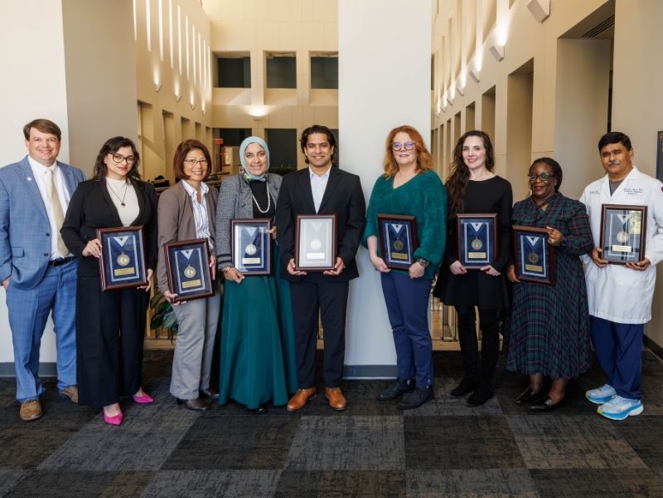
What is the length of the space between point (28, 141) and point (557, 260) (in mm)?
3690

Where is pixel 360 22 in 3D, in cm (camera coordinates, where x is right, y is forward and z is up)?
(22, 460, 171)

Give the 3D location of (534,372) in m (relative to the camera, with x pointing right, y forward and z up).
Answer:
(1.38, 4.12, -0.84)

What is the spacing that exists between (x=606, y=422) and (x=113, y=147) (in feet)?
12.2

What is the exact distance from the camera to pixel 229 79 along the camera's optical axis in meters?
25.3

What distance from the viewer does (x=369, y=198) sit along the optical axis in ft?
15.4

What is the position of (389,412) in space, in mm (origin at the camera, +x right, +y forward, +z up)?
(401, 4219, -1134)

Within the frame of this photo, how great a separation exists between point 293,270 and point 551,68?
6.24m

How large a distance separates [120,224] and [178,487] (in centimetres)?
177

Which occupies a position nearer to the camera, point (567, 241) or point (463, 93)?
point (567, 241)

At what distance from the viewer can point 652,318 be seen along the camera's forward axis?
5.55 meters

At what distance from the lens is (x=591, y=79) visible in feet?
27.3

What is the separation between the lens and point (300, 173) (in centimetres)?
420

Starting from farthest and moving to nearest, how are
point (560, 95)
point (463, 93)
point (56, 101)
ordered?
point (463, 93) > point (560, 95) > point (56, 101)

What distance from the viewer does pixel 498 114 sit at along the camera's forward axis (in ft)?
40.7

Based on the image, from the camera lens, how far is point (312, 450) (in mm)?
3645

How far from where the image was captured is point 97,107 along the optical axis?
17.4 ft

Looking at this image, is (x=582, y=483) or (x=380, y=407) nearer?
(x=582, y=483)

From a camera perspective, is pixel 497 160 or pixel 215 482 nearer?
pixel 215 482

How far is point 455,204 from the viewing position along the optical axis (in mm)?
4109

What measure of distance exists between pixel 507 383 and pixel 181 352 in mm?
2485

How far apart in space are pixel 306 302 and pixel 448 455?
1.39 m

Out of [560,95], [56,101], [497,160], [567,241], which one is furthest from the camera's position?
[497,160]
